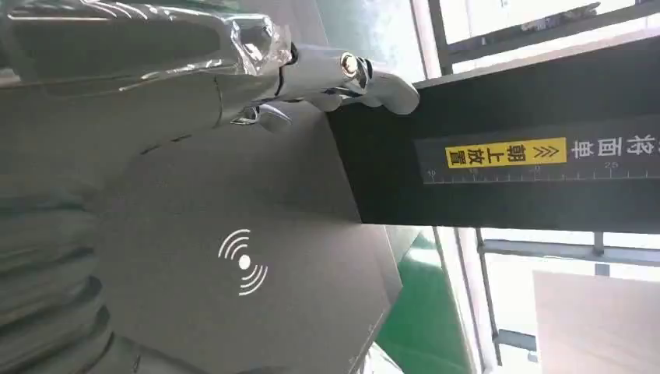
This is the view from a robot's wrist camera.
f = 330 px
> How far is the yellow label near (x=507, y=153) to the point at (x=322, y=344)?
about 26.0 cm
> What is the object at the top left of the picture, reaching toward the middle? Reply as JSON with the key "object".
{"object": "robotic hand"}
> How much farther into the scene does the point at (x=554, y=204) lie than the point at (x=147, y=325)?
about 7.8 cm
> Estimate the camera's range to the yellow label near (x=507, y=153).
about 27.9 cm
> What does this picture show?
A grey robotic hand reaches over a dark work surface beside a black panel with Chinese writing, in a bright room with windows.
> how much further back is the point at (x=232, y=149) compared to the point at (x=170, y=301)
about 4.6 cm
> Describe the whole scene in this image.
A grey robotic hand and arm, partly wrapped in clear plastic, come in from the left over a dark grey surface marked with a white dot and curved lines. On the right is a black panel with a ruler-like scale, white Chinese characters and a yellow patch with black characters. Bright windows and a green floor can be seen in the background.
